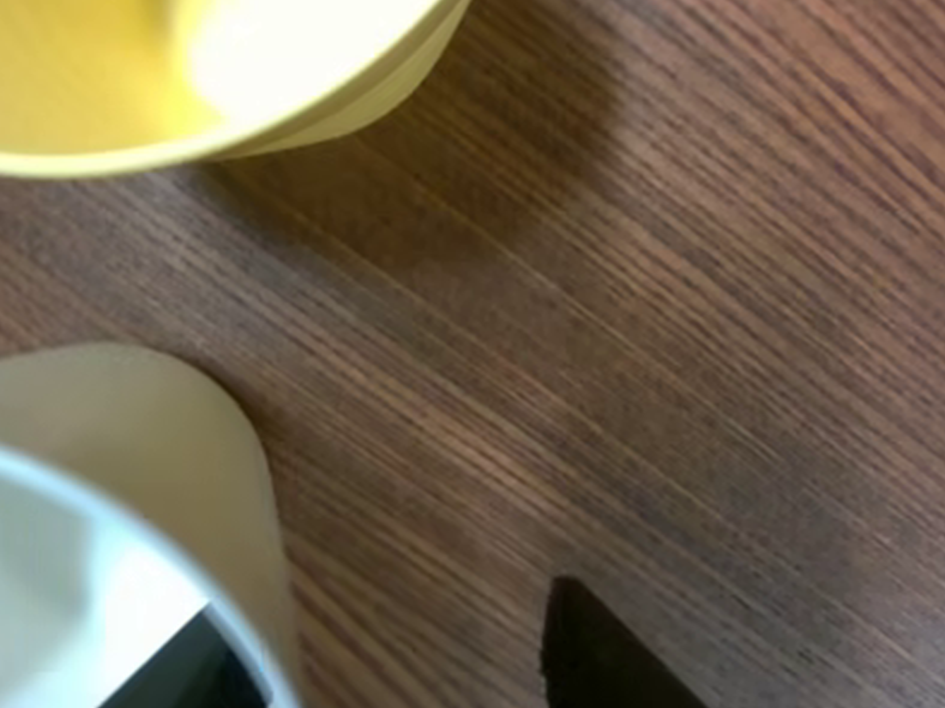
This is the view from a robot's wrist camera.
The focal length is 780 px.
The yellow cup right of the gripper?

nope

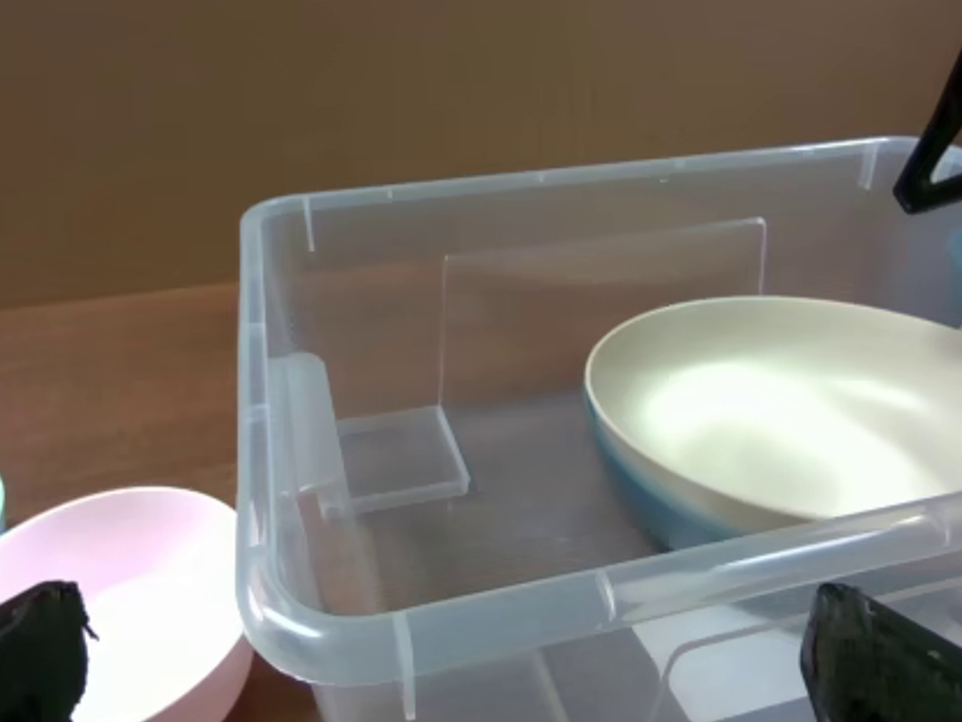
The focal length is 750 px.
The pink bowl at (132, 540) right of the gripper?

nope

